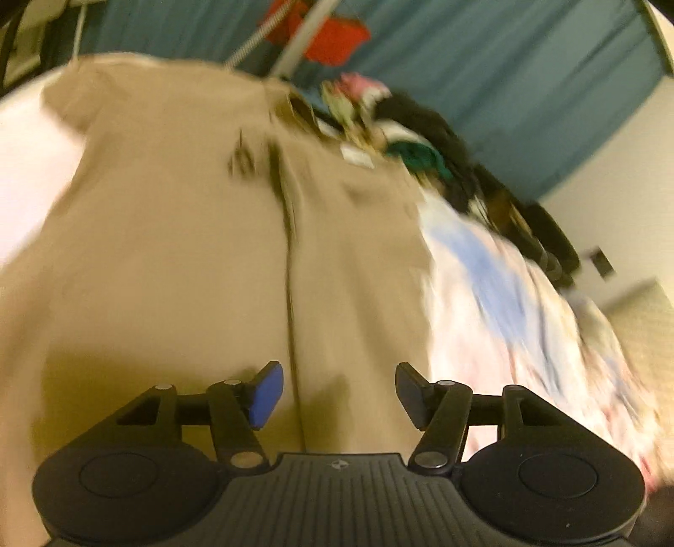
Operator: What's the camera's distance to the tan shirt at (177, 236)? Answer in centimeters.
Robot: ~19.8 cm
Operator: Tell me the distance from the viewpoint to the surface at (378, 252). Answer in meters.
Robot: ~0.329 m
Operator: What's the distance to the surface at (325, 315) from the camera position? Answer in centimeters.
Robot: ~24.1 cm
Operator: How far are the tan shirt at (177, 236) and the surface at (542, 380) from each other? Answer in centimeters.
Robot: ~57.9 cm
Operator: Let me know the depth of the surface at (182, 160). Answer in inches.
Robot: ~9.2 in
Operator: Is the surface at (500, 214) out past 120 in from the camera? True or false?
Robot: False
